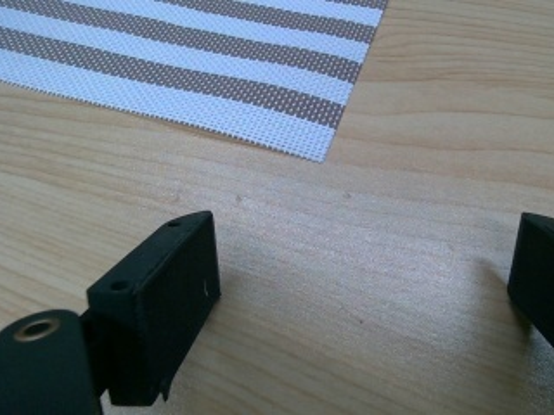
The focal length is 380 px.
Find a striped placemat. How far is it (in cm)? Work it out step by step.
Pixel: (239, 68)
Endpoints: (2, 80), (354, 80)
Apparent size = 354 - 2 = 352 px
Physical size ≈ 13.2 cm
Distance from the camera = focal length · physical size / apparent size = 380 · 13.2 / 352 = 14.2 cm
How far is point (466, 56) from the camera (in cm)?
14.7
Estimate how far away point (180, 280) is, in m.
0.072
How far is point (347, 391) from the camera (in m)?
0.090
